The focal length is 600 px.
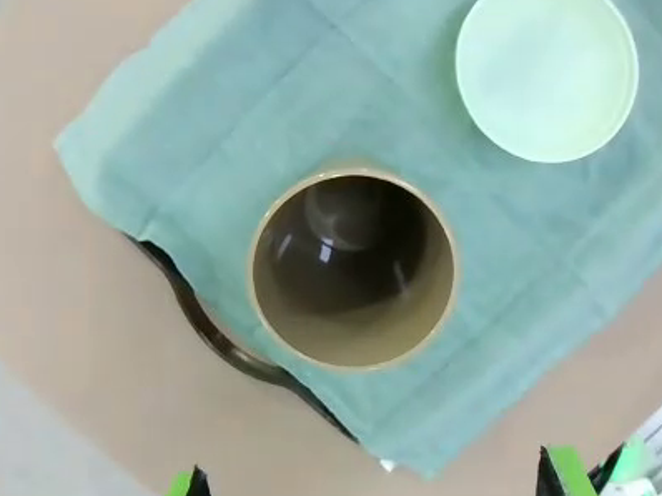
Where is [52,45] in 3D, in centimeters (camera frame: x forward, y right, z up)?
(37.9, -19.7, 14.3)

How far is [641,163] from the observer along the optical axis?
379 mm

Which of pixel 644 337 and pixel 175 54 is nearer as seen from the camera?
pixel 175 54

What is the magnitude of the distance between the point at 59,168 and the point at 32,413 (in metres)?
1.29

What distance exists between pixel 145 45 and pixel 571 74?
27.4cm

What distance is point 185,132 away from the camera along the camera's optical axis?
0.38 m

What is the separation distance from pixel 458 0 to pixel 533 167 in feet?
0.40

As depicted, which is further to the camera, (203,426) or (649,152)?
(203,426)

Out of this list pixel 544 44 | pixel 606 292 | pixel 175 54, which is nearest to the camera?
pixel 544 44

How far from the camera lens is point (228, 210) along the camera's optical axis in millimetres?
401

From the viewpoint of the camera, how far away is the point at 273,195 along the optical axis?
39.8cm

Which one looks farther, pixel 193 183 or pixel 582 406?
pixel 582 406

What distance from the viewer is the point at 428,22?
1.206 ft

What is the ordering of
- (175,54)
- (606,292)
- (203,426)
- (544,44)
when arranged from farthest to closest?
(203,426), (606,292), (175,54), (544,44)

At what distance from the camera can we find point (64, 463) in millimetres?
1469

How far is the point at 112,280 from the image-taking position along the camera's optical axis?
16.52 inches

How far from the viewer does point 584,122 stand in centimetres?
33.6

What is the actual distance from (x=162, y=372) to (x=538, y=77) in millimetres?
333

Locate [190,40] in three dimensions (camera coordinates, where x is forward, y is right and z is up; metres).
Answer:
(0.364, -0.090, 0.132)

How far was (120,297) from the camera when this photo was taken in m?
0.42

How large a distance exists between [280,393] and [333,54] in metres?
0.24

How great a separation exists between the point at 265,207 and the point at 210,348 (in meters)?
0.11

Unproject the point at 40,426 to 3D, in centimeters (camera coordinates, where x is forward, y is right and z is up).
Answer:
(144.3, -78.2, -47.3)
